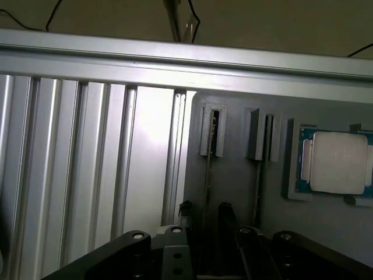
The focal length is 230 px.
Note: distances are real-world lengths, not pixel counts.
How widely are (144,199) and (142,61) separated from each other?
0.110 metres

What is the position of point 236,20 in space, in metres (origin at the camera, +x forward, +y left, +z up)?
(1.041, -0.232, 0.560)

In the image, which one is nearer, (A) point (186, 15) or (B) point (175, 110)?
(B) point (175, 110)

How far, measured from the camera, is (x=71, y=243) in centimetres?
18.0

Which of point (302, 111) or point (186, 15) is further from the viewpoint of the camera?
point (186, 15)

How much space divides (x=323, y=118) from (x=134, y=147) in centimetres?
14.5

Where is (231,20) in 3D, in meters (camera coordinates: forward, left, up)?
(1.041, -0.208, 0.560)

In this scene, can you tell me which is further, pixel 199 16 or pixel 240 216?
pixel 199 16

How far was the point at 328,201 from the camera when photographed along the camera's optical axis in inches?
6.66

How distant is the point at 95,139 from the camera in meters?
0.181

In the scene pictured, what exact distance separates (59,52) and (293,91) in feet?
0.614

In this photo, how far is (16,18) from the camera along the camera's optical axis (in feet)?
3.517

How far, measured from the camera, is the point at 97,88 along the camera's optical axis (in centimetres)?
18.2

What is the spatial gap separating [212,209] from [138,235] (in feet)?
0.271

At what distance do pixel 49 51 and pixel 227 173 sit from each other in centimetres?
17.1

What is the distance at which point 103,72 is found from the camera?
0.181 meters

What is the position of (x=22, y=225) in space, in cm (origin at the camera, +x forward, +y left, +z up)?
(18.2, 13.1, -6.6)

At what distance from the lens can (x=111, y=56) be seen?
18.2 centimetres

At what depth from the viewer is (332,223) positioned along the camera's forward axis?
169 mm

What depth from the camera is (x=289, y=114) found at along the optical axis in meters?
0.172

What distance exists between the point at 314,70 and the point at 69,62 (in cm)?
19.3
